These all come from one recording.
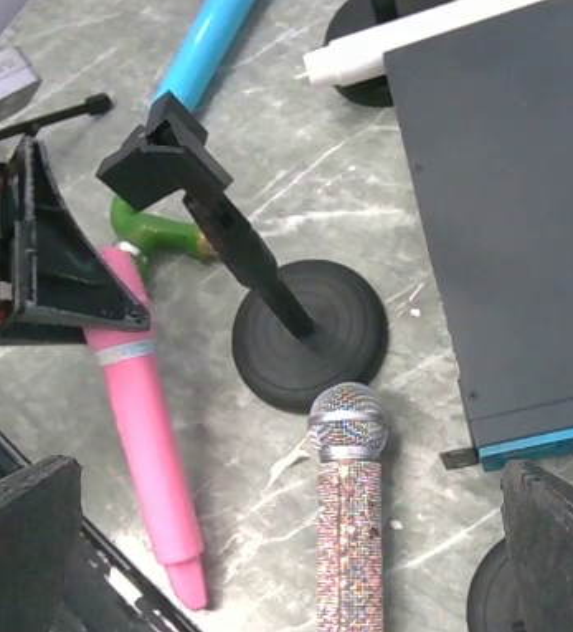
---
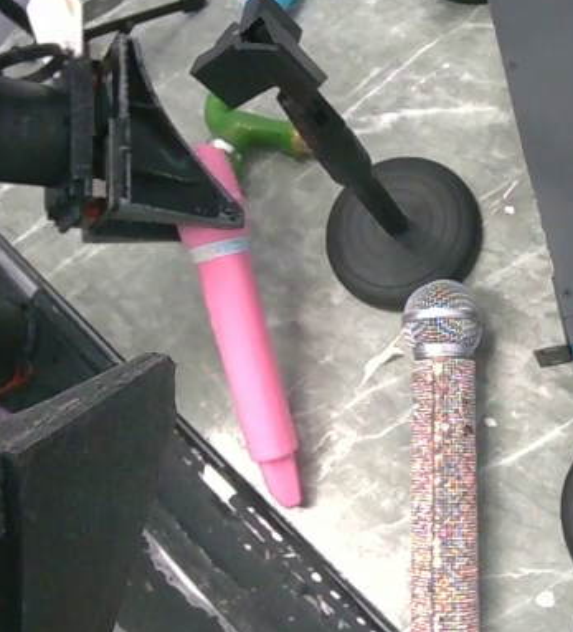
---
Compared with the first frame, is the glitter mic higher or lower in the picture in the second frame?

higher

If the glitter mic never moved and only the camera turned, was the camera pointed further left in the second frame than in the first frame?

yes

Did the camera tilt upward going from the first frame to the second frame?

no

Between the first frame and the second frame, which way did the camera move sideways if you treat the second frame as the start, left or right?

right

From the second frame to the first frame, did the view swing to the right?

yes

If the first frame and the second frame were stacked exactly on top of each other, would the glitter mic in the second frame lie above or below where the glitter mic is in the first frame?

above

